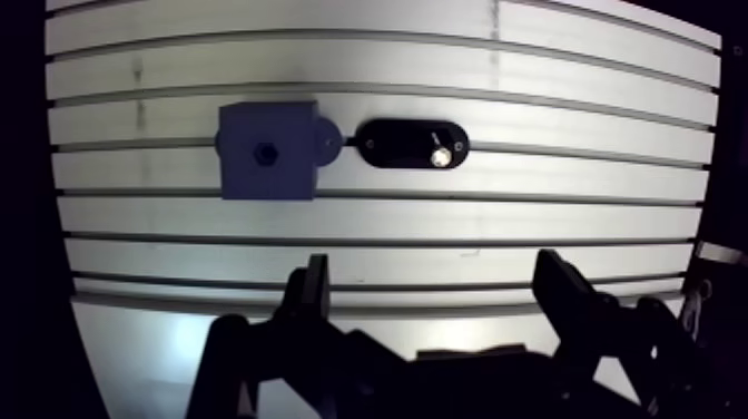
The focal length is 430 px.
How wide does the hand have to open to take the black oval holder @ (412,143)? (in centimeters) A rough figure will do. Probably around 5 centimeters.
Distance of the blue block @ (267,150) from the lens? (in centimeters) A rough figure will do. The depth is 33 centimeters.
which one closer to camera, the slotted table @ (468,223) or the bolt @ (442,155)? the bolt
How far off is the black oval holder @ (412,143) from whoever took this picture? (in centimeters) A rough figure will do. Around 39 centimeters.
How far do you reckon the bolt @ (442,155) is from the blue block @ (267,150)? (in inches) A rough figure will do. Best guess: 6 inches.
